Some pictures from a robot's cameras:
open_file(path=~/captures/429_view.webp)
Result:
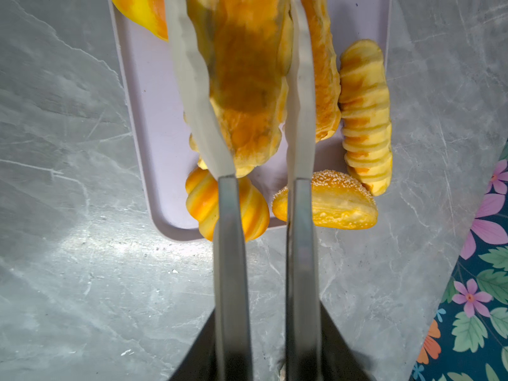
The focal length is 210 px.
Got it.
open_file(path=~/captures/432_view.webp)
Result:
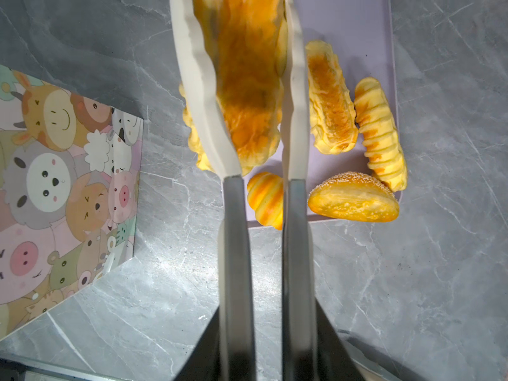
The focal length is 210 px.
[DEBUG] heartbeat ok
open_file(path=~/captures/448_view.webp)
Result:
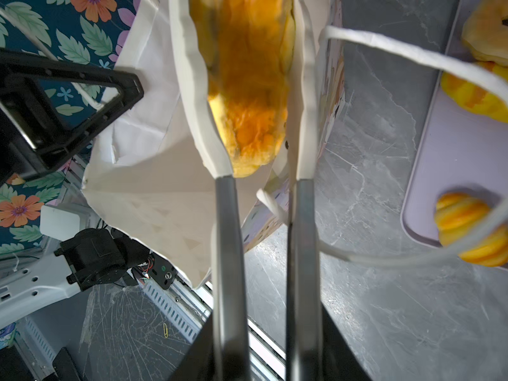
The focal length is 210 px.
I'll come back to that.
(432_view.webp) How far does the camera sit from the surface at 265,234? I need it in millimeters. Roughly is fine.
338 mm.
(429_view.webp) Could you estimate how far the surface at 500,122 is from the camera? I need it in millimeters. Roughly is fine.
296 mm.
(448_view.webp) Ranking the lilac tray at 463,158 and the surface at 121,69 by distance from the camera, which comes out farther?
The lilac tray at 463,158.
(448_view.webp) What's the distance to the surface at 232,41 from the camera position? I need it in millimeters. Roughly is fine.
96 mm.
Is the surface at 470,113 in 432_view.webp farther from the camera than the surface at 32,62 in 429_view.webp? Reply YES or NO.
YES.
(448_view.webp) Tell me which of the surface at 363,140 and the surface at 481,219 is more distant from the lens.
The surface at 363,140.
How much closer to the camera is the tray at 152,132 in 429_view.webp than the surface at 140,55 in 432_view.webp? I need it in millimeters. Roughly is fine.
121 mm.
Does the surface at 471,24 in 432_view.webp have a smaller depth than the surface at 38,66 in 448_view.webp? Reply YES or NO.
NO.
